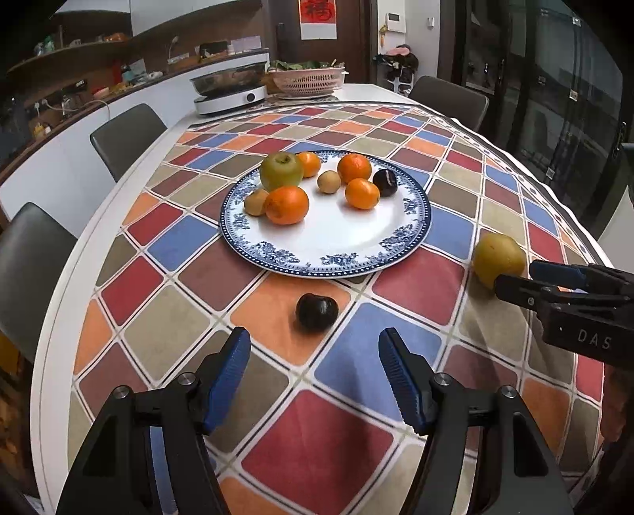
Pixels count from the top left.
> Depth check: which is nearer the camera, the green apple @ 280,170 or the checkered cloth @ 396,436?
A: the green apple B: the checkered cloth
B: the checkered cloth
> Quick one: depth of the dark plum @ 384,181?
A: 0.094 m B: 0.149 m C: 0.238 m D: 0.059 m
C: 0.238 m
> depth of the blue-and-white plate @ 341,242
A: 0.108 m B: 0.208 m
B: 0.208 m
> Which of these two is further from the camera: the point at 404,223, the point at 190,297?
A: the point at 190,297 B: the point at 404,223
B: the point at 404,223
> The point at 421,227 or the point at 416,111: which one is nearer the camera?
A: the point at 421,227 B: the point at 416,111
A: the point at 421,227
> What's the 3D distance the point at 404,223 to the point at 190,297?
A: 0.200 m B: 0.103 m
A: 0.200 m
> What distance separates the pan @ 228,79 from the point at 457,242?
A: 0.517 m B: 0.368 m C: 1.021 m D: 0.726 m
D: 0.726 m
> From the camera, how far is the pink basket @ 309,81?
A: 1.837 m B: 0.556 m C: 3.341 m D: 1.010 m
B: 0.556 m
